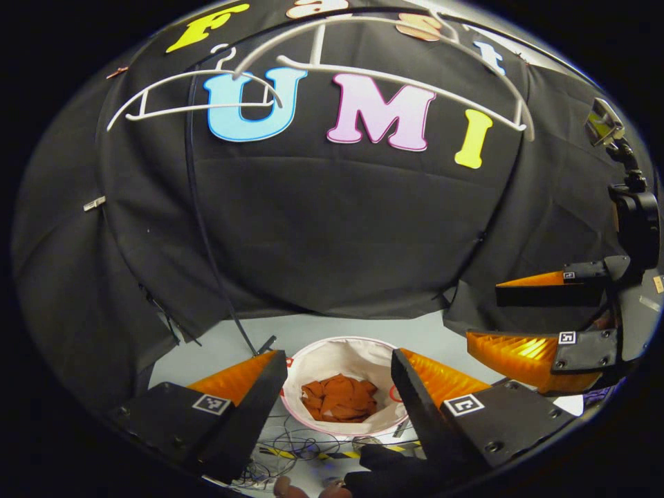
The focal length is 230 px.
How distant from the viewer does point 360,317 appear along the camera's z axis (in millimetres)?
1278

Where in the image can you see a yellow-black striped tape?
(341, 454)

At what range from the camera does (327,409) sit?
663 mm

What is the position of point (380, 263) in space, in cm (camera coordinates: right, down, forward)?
(22.5, 7.4, 100.0)

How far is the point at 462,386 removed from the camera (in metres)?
0.077

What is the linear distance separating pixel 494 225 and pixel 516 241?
15.2cm

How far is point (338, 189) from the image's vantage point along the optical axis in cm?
74.3

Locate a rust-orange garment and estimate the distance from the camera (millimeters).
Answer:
[340, 399], 708 millimeters

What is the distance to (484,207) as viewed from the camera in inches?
33.27

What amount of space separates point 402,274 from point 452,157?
67.4 cm

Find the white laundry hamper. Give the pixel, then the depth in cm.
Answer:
(340, 356), 74.0 cm

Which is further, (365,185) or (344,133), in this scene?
(365,185)

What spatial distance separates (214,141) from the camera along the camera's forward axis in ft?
1.878

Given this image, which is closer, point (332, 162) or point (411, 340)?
point (332, 162)

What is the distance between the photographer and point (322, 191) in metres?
0.741

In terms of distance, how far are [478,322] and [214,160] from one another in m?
1.684

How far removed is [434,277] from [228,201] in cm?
110.7

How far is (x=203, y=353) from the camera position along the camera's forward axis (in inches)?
39.33

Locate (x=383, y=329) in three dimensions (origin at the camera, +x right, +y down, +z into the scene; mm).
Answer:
(310, 554, 1233)

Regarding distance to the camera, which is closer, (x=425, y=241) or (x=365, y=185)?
(x=365, y=185)
